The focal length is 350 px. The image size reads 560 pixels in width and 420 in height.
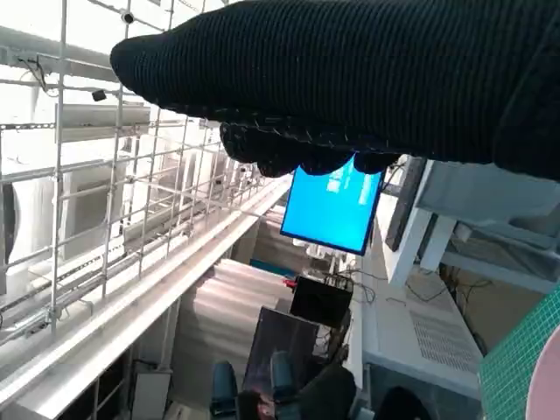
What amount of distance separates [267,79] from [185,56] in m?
0.018

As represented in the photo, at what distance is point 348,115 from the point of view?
2.41 inches

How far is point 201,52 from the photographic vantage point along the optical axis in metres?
0.066

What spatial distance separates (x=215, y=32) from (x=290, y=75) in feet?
0.057

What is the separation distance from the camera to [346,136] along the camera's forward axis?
0.212 feet

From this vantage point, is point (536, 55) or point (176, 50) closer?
point (536, 55)

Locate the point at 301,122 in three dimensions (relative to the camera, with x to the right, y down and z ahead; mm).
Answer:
(4, -16, 65)

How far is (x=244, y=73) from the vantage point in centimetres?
6.4

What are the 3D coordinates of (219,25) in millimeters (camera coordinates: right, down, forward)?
(-11, -34, 66)

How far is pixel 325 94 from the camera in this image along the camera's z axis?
0.200ft

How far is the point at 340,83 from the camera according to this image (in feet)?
0.195

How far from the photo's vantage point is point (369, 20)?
0.187 ft

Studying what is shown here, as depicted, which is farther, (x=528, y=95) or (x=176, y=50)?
(x=176, y=50)

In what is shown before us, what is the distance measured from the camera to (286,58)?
6.1 cm

